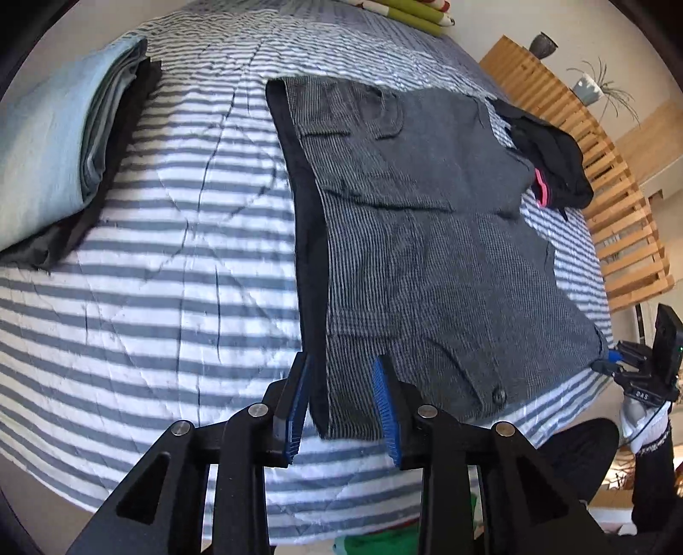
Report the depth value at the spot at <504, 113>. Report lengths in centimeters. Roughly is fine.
51 centimeters
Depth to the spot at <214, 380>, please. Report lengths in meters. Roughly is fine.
0.15 meters
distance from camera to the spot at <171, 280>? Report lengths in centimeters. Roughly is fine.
16 centimeters
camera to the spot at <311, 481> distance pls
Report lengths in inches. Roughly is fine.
6 inches
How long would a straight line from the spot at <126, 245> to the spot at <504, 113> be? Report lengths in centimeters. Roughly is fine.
85 centimeters
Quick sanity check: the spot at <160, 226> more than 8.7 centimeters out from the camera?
yes
